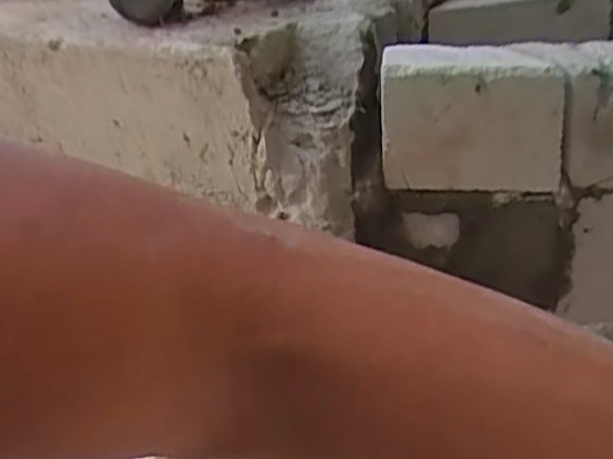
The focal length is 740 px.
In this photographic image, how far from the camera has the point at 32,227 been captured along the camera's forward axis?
0.527 ft

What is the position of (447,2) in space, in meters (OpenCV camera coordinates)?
(0.153, -0.246, 0.796)

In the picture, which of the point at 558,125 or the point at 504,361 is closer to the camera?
the point at 504,361

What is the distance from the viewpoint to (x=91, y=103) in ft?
2.452

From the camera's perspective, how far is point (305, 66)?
27.08 inches

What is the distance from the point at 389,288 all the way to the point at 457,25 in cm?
64.1

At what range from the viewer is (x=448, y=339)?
189 millimetres

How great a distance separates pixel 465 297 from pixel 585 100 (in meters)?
0.446

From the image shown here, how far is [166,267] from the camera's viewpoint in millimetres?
178

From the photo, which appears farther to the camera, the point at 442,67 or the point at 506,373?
the point at 442,67

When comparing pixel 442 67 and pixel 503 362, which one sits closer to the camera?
pixel 503 362

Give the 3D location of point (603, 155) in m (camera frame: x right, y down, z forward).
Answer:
(0.248, -0.062, 0.613)

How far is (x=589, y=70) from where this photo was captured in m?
0.587

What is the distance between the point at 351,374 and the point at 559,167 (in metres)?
0.487

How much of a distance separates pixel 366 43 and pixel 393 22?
91 mm

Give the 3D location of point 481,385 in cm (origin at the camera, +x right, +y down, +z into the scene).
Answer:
(4.3, 3.8, 18.1)

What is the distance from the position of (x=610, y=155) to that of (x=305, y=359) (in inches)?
19.82

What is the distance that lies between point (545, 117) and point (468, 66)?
75 millimetres

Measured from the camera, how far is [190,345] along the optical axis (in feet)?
0.599

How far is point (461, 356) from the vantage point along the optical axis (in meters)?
0.185

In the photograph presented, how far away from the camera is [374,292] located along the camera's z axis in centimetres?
19.3
